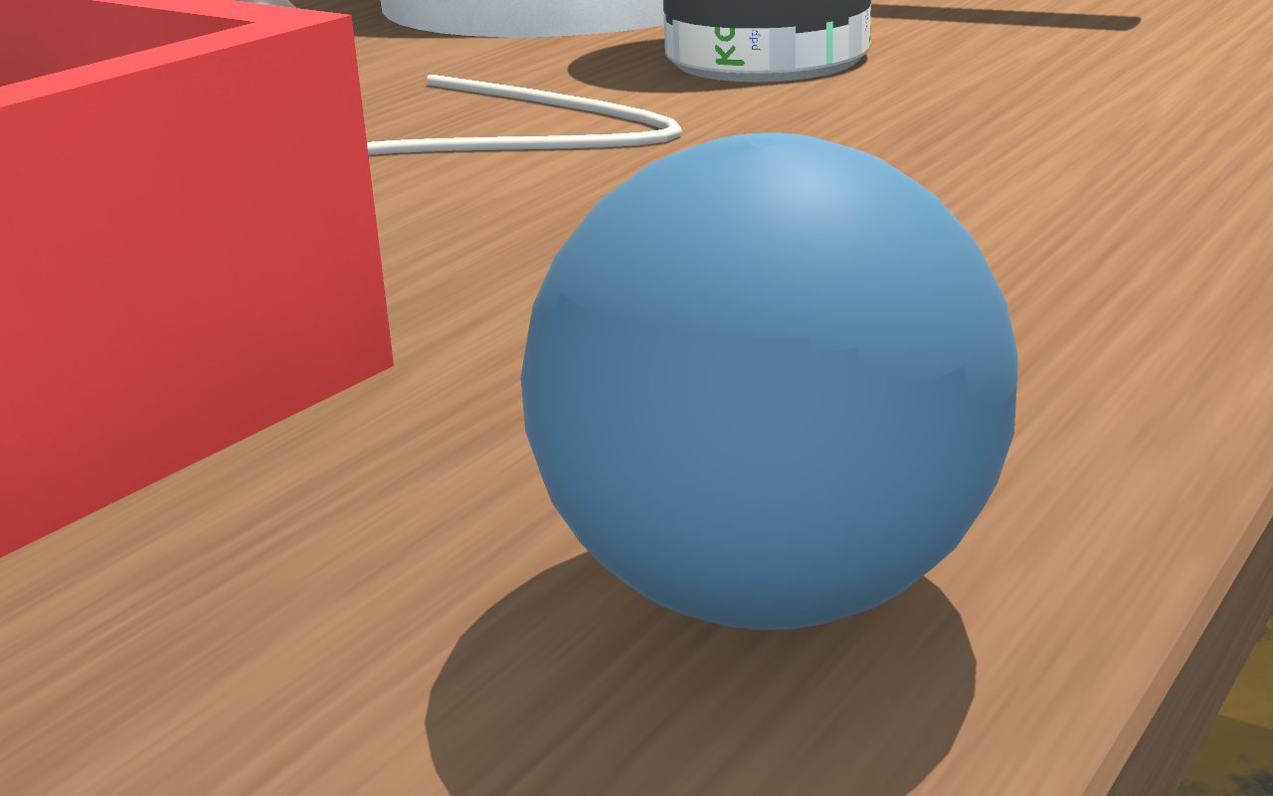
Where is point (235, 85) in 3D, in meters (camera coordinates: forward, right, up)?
(0.296, -0.074, 0.058)

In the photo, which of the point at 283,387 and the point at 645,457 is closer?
the point at 645,457

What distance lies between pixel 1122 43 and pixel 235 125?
0.387m

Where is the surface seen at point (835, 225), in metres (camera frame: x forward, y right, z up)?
(0.211, 0.026, 0.023)

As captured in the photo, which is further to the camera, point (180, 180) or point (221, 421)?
point (221, 421)

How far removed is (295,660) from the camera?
0.804 feet

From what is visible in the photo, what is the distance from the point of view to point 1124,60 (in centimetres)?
56.0

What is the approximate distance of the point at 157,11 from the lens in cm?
33.0

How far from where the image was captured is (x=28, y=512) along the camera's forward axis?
28.1cm

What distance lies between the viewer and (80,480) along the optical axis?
0.944 feet

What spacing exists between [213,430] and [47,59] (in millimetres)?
109

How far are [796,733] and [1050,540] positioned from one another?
6.8 cm

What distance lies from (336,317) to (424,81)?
0.270 meters

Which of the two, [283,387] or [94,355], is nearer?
[94,355]

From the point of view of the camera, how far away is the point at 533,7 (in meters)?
0.634

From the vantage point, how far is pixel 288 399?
32.4 cm

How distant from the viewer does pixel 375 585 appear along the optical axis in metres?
0.264
